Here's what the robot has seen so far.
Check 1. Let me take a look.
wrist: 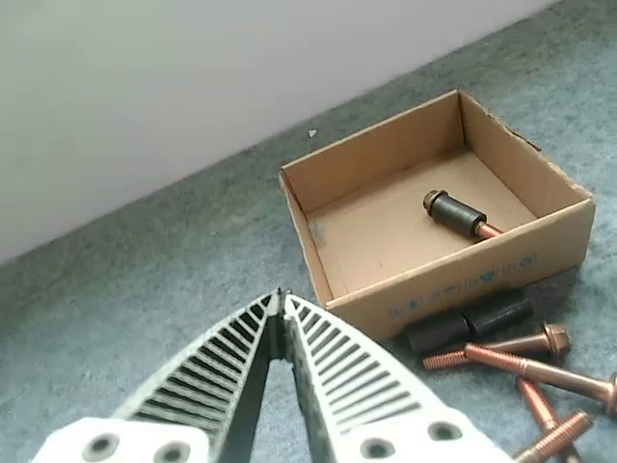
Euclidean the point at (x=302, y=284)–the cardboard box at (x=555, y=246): 16.9 cm
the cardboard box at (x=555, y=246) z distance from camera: 23.9 cm
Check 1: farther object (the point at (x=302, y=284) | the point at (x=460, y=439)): the point at (x=302, y=284)
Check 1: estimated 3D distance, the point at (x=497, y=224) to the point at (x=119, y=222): 38.9 cm
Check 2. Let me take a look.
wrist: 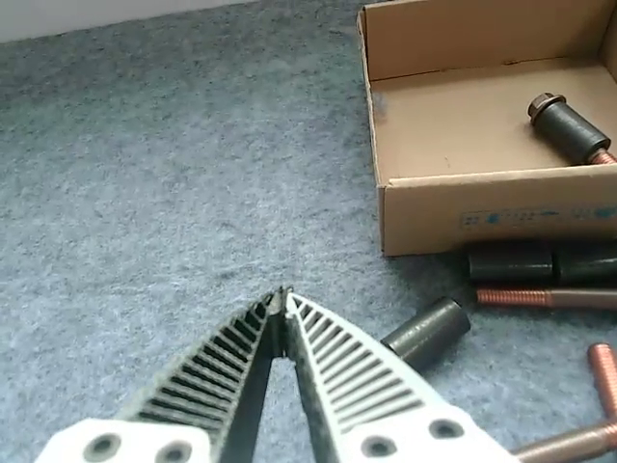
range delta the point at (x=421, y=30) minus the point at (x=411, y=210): 8.6 cm
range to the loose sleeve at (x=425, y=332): 17.7 cm
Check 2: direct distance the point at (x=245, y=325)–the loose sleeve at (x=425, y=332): 9.3 cm
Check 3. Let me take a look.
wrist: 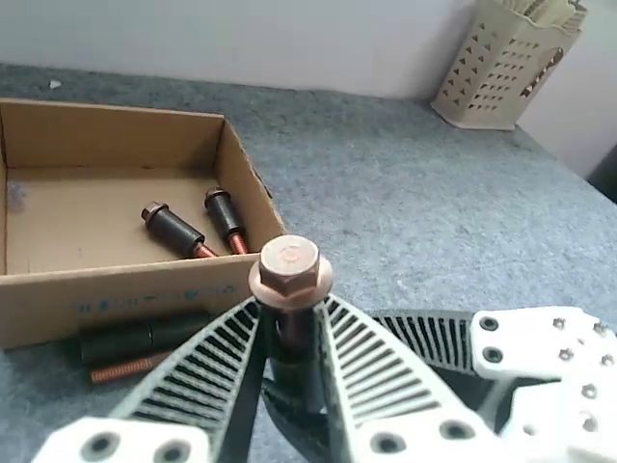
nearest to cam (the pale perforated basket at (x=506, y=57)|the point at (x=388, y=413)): the point at (x=388, y=413)
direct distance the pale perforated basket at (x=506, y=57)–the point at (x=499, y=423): 54.3 cm
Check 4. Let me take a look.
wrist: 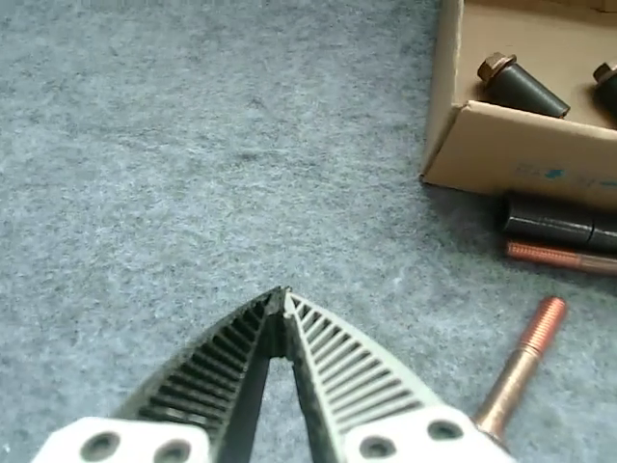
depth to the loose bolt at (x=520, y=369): 16.2 cm
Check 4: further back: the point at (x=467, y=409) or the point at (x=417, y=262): the point at (x=417, y=262)
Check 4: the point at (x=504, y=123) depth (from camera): 15.7 cm
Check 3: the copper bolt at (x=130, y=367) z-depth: 22.5 cm
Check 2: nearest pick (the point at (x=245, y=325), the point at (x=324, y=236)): the point at (x=245, y=325)
